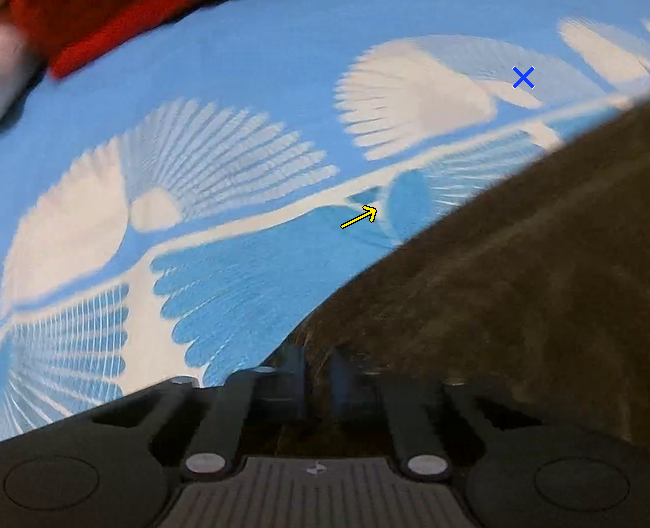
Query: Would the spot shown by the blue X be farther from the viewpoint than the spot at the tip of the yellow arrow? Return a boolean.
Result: True
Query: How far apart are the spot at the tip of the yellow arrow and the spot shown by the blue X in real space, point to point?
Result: 20.8 cm
